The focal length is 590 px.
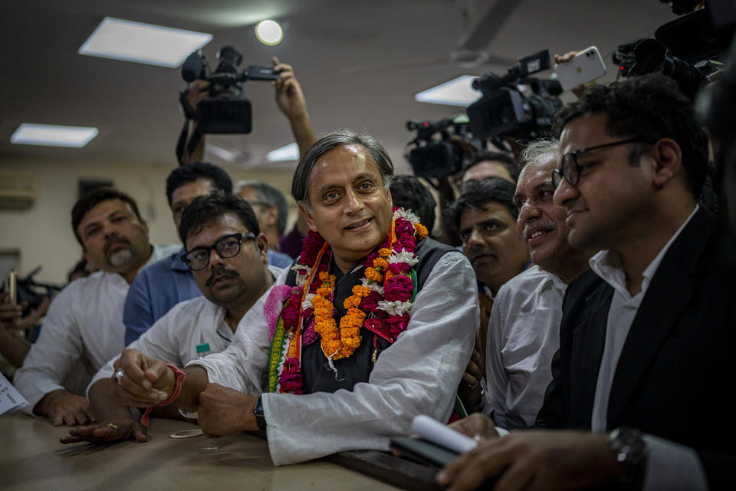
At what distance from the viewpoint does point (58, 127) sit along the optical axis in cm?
731

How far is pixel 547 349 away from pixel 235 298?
1189 mm

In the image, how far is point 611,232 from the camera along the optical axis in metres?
1.29

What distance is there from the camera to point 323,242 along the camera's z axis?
6.69 ft

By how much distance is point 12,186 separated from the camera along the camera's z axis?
8516mm

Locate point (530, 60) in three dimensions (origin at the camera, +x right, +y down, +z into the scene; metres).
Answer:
(0.80, -0.91, 2.89)

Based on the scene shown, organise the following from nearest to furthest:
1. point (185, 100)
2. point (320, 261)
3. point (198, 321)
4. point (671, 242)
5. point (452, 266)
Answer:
1. point (671, 242)
2. point (452, 266)
3. point (320, 261)
4. point (198, 321)
5. point (185, 100)

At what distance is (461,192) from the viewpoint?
2.82m

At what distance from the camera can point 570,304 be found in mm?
1570

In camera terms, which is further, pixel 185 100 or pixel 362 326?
pixel 185 100

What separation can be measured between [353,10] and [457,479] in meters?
4.05

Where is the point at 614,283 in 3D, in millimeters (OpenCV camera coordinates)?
(571, 88, 1368)

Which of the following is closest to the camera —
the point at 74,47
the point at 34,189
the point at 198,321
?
the point at 198,321

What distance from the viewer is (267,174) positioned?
10836 millimetres

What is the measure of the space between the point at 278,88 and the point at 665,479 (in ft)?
9.16

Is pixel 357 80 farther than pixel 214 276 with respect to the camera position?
Yes

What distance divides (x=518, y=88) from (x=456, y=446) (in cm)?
234

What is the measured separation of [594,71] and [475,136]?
2.77 feet

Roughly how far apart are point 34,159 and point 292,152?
384 cm

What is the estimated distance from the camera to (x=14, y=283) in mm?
3852

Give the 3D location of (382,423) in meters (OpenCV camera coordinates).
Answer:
(0.04, 0.43, 1.44)

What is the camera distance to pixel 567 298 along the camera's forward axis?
163 cm

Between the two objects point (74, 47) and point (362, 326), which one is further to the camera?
point (74, 47)
